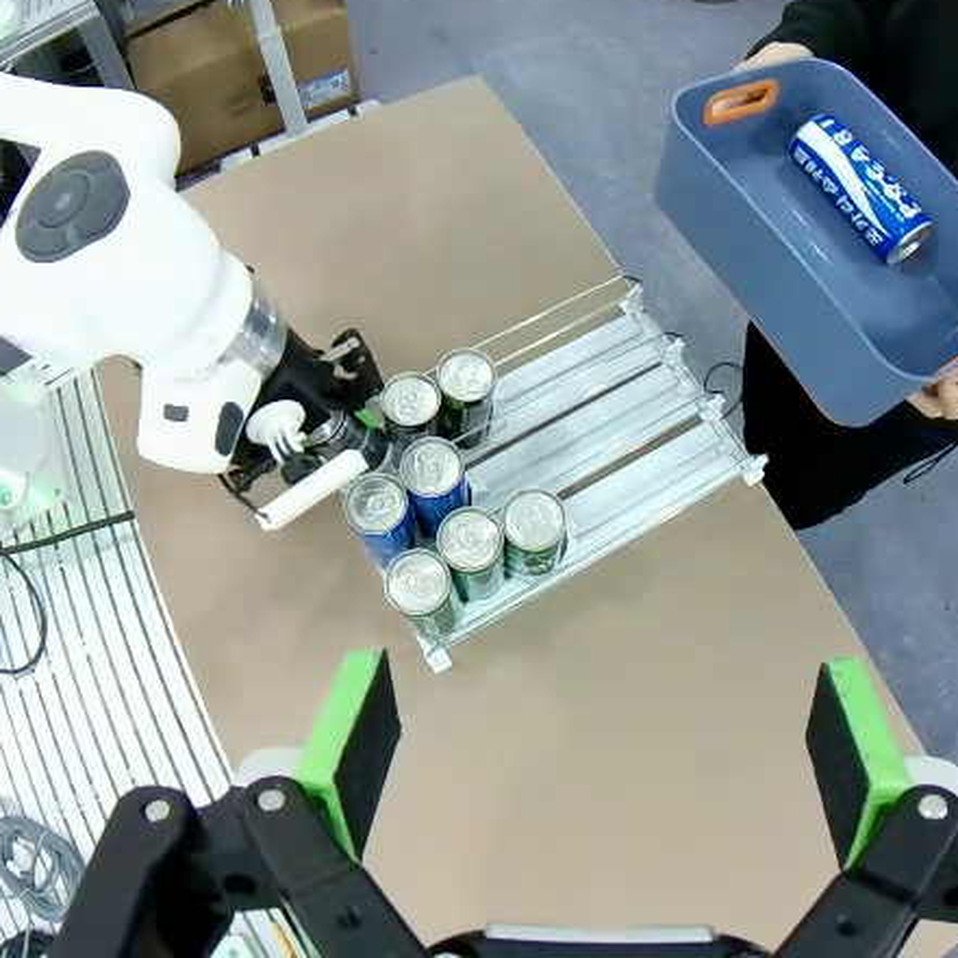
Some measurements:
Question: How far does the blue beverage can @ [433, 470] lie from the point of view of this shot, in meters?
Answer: 0.617 m.

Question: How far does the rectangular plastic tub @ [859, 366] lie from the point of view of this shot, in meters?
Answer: 0.523 m.

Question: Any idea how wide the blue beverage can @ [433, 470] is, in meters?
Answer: 0.045 m.

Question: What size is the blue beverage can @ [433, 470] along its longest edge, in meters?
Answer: 0.064 m.

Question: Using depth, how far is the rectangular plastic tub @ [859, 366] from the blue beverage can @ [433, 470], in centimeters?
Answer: 33.6 cm.

